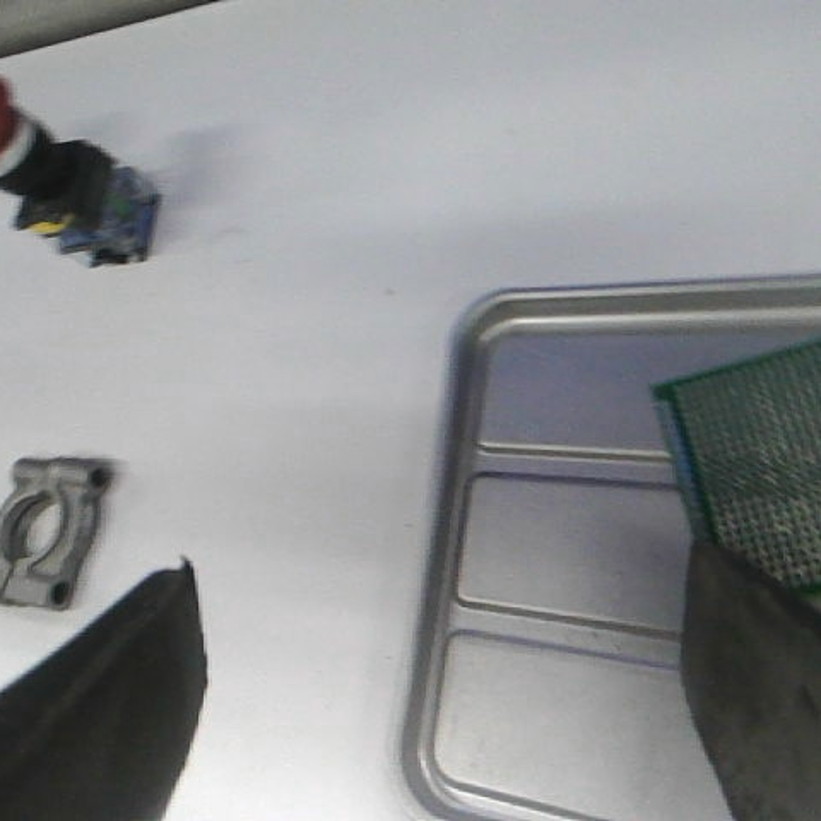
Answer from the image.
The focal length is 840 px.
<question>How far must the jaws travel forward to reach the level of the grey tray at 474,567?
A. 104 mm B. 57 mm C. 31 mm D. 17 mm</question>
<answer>A</answer>
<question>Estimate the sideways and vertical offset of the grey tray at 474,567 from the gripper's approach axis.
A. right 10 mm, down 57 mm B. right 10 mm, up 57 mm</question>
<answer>A</answer>
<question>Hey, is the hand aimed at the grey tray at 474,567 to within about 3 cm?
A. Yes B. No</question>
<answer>B</answer>
